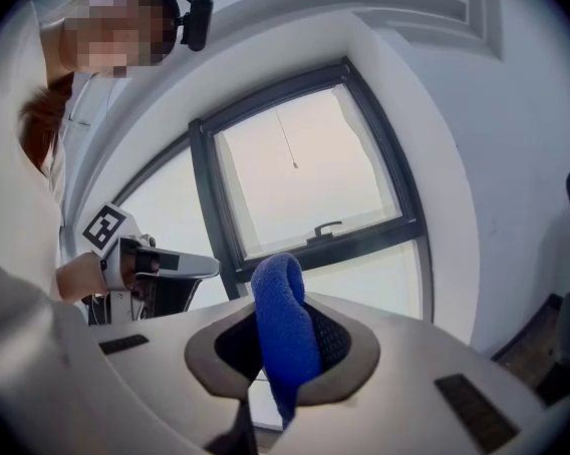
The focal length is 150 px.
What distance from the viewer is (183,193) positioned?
82.9 centimetres

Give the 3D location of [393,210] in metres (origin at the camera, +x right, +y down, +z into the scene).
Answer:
(0.492, -0.071, 0.595)

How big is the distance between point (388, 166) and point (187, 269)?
746 mm

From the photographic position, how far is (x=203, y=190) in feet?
2.240

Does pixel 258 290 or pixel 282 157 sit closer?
pixel 258 290

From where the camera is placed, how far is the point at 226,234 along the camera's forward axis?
0.704 metres

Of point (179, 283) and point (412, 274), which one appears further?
point (412, 274)

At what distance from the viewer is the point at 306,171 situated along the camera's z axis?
0.673 metres

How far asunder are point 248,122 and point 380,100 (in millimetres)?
668

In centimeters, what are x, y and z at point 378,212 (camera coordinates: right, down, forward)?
(42.3, -6.3, 61.6)

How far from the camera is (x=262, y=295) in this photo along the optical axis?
0.076m

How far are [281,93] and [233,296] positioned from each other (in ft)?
3.351

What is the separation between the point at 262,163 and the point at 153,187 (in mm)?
894

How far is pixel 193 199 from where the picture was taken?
811 mm

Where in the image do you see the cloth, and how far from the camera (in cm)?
(283, 320), 6.6 cm

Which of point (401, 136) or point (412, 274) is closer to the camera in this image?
point (401, 136)

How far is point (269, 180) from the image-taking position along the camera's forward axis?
718 mm

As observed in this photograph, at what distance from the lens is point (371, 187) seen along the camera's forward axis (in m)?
0.613
